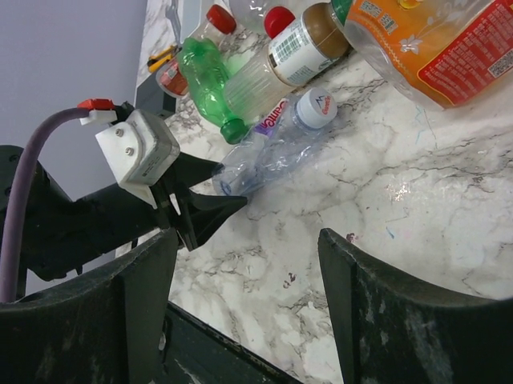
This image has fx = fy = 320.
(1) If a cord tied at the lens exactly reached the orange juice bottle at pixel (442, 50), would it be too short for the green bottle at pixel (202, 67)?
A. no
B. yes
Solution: B
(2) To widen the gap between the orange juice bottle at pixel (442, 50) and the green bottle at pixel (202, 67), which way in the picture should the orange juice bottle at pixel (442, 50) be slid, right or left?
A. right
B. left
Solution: A
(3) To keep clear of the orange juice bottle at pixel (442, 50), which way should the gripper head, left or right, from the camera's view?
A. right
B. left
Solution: B
